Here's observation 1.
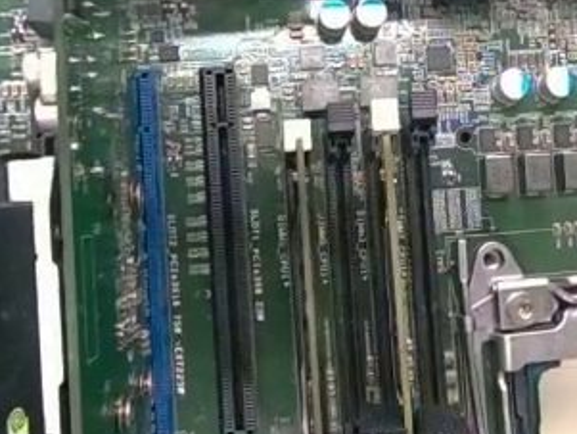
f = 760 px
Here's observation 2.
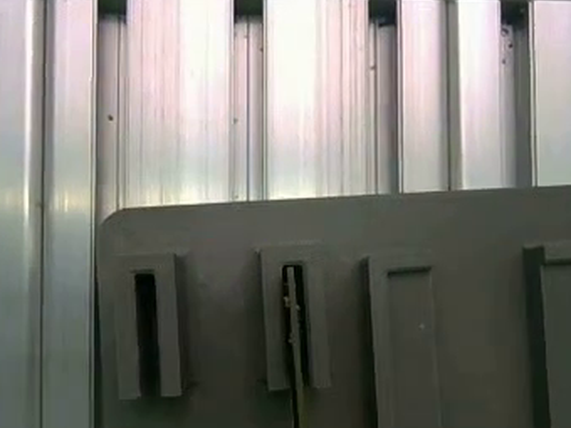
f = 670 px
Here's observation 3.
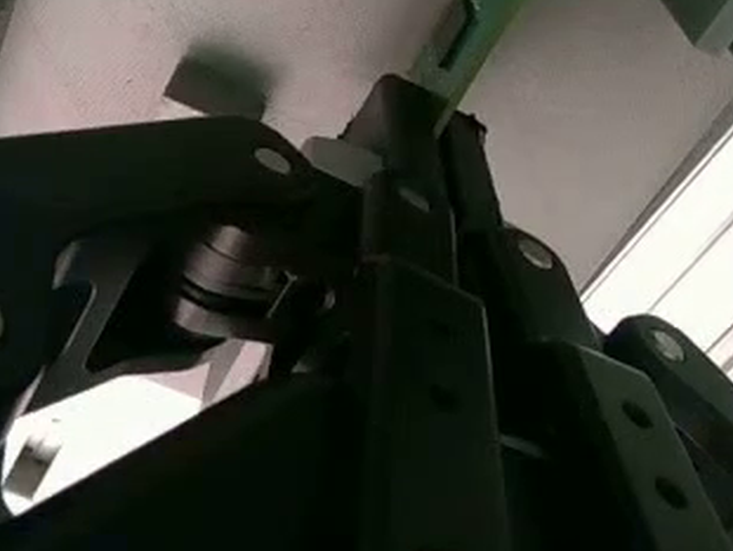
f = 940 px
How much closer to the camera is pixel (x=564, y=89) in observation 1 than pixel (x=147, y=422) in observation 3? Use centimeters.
3.7 cm
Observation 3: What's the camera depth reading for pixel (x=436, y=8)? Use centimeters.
Around 15.4 cm
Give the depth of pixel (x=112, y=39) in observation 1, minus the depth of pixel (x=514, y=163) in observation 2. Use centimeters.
-4.5 cm
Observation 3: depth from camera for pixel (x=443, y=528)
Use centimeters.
Around 7.2 cm
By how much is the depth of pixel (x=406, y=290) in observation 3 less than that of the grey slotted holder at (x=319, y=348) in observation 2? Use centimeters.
6.4 cm
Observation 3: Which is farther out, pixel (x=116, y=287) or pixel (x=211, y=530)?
Pixel (x=116, y=287)
